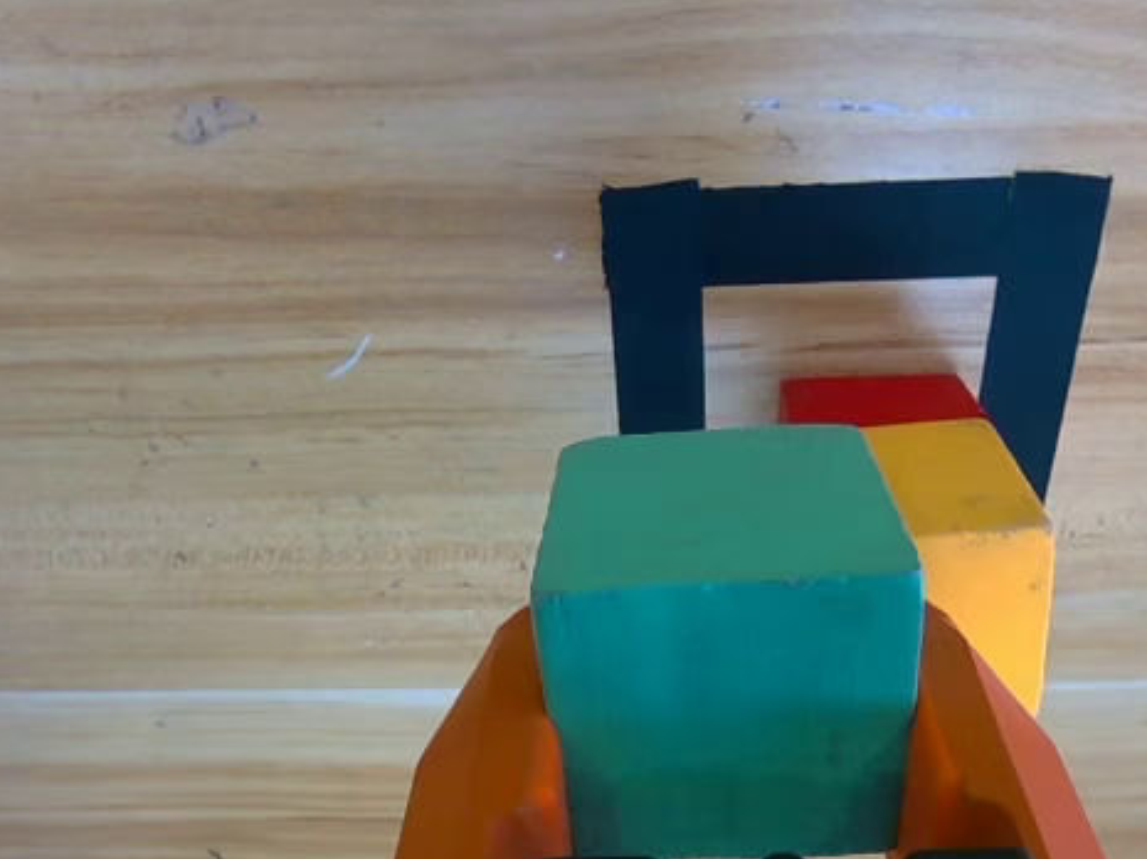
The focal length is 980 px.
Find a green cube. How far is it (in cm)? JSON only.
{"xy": [723, 635], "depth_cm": 10.7}
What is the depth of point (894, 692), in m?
0.110
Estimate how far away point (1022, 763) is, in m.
0.101
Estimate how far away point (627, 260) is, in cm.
20.3
